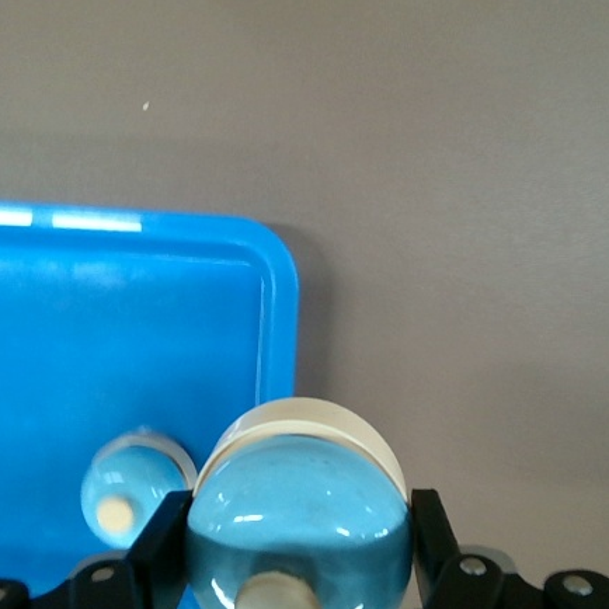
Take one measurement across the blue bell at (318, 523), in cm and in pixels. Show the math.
True size ≈ 5.5 cm
Edges: (187, 523), (410, 523)
Apparent size = 410 - 187 = 223 px
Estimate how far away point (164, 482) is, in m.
0.298
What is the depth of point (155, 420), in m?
0.326
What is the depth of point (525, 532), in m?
0.318
